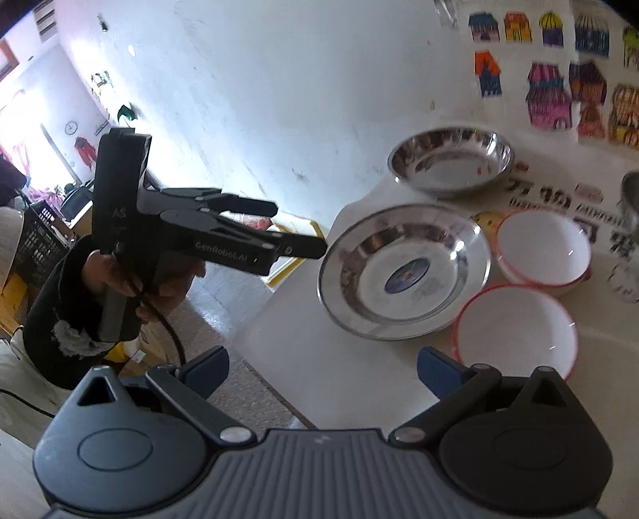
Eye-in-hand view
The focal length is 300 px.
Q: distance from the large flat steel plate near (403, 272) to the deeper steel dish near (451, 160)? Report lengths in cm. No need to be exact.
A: 20 cm
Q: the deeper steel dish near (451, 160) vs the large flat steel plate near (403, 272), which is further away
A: the deeper steel dish
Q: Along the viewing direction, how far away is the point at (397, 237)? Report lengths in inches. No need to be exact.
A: 12 in
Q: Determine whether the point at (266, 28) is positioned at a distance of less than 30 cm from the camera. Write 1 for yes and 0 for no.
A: 0
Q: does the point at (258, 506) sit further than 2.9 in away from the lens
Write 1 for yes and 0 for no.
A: 0
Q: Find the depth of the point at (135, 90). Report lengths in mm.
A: 1501 mm
